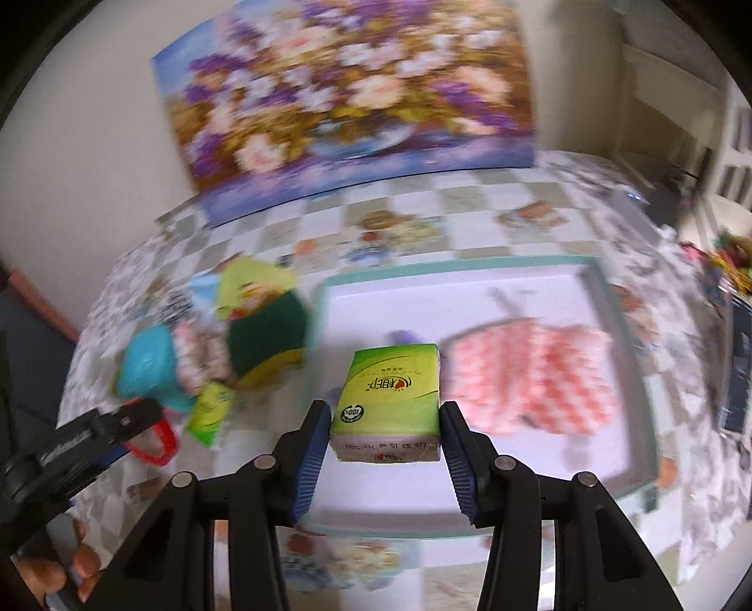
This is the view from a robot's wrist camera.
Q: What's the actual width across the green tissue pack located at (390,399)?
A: 4.3 centimeters
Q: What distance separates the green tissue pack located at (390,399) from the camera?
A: 11.9 centimeters
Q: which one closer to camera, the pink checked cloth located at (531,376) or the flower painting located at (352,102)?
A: the pink checked cloth
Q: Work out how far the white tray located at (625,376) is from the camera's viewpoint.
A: 19.6 centimeters
